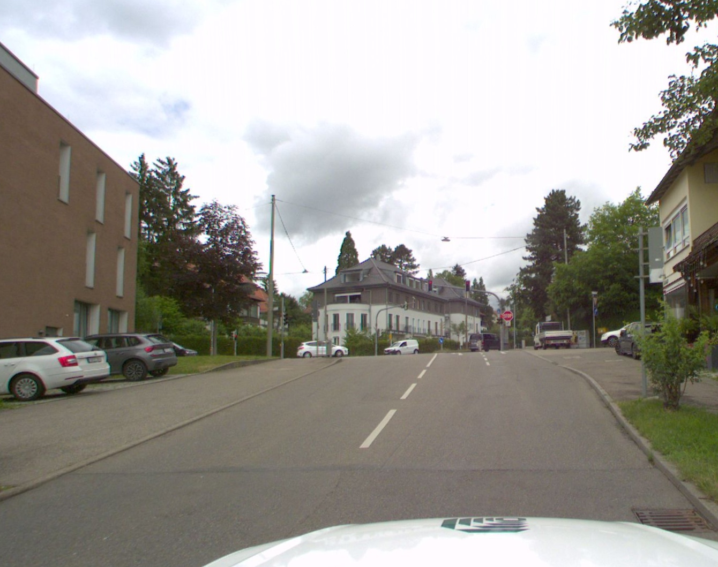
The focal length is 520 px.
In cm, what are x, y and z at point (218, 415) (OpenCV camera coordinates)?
(-256, 256, 1080)

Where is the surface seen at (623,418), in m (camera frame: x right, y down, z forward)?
(4.06, 2.04, 7.20)

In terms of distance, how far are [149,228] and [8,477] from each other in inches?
2631

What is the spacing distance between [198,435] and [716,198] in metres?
18.9

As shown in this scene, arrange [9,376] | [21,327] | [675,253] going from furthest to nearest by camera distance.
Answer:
1. [21,327]
2. [675,253]
3. [9,376]

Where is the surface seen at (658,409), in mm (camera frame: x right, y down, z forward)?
(4490, 1854, 6915)

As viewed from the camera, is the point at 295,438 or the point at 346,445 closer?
the point at 346,445

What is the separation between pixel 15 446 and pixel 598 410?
29.4 feet

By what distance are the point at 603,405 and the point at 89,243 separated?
25.1 m

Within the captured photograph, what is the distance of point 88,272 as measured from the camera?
1077 inches

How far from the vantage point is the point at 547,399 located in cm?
1009

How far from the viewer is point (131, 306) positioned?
1244 inches

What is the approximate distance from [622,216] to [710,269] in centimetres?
2127

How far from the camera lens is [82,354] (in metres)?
14.2

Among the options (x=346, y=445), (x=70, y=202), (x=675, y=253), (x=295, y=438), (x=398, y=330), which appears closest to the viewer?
(x=346, y=445)

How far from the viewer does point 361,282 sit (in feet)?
247

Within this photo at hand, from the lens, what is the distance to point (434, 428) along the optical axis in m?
7.60

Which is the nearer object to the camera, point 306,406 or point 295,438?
point 295,438

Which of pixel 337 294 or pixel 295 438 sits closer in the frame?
pixel 295 438

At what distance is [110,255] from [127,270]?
6.37 ft

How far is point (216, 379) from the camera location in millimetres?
18380

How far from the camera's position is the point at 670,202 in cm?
2037

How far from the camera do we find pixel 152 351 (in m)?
18.2
